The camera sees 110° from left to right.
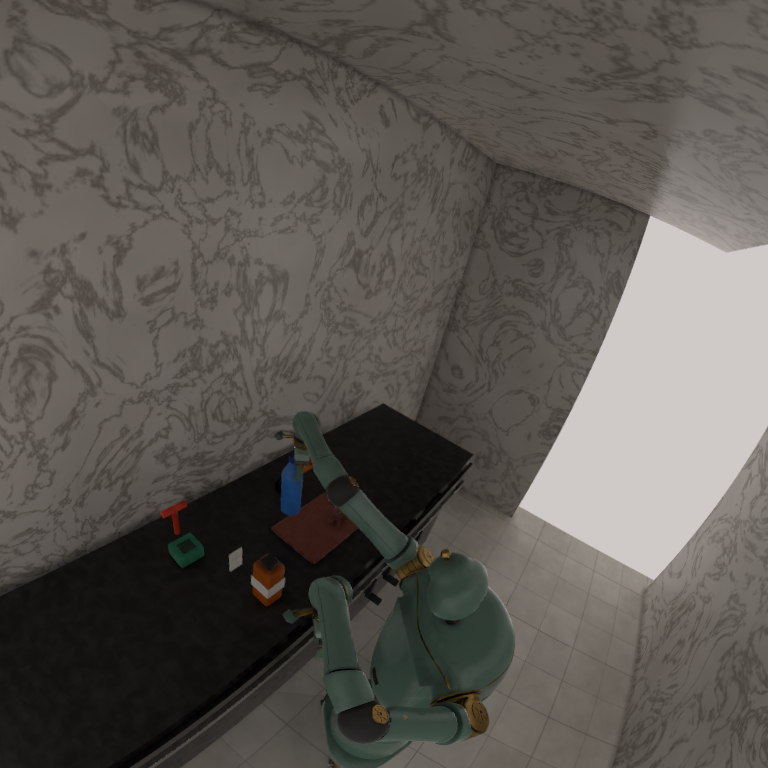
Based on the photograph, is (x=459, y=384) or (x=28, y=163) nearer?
(x=28, y=163)

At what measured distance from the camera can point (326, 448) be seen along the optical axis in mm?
1155

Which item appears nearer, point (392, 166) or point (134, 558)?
point (134, 558)

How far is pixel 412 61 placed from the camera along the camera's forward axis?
1.002 metres

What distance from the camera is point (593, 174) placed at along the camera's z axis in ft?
5.768

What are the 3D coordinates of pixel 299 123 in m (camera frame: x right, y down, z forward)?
(-0.295, -0.908, 1.167)

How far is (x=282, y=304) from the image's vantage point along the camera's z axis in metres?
1.562

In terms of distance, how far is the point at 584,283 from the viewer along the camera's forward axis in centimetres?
248.9

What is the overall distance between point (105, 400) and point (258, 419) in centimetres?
78.1

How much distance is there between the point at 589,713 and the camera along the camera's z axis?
5.427ft

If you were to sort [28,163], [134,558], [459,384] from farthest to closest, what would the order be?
[459,384] → [134,558] → [28,163]

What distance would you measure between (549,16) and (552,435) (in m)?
2.826

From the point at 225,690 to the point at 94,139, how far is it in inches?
62.66

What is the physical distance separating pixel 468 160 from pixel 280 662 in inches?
110.10

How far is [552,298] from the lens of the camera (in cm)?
264.9

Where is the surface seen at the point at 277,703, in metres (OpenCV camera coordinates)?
(-0.538, 1.614, 1.514)

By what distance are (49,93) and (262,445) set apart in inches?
66.22

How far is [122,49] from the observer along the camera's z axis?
1.907 ft

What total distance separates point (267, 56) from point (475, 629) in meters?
1.715

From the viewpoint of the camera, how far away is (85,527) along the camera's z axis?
1.123 meters

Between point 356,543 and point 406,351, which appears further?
point 406,351

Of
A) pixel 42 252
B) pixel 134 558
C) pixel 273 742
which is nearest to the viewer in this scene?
pixel 42 252

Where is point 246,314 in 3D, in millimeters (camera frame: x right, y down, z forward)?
(-516, -261, 1424)
